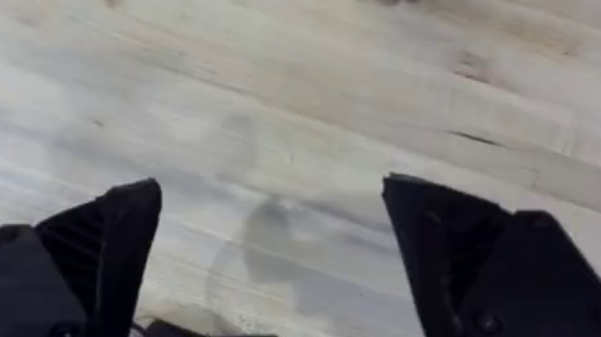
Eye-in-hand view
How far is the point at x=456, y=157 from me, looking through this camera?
509 millimetres
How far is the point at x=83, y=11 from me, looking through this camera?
494 millimetres
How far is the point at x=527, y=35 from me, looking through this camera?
518 millimetres
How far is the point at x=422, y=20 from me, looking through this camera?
513 millimetres
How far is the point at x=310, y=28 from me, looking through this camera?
506 millimetres
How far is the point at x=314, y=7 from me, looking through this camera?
507 millimetres
